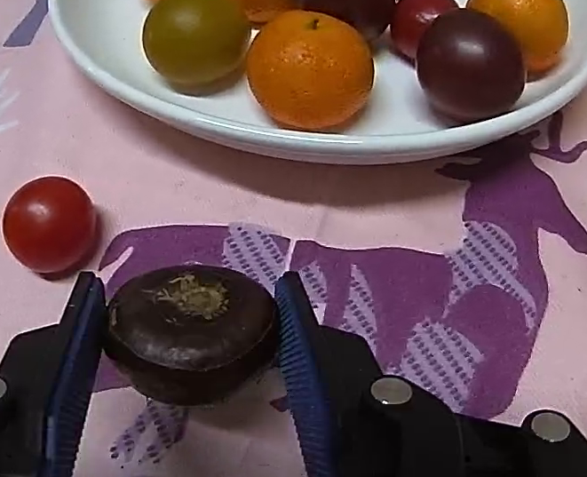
[request] depth of point [146, 475]
Report lengths in meters. Leave out the unit.
[reply] 0.136
[request] Can you tell how far point [99, 31] is from the camera in meters? Leave out the unit.
[reply] 0.210
[request] Along the viewing direction, how far away is point [149, 405] in meters? Leave out the unit.
[reply] 0.147
[request] Of point [413, 445] and point [151, 456], which has the smaller depth?
[reply] point [413, 445]
[request] Distance to point [382, 176] exceeds distance to point [384, 139] by how much in meters? Leave out the unit.
[reply] 0.038
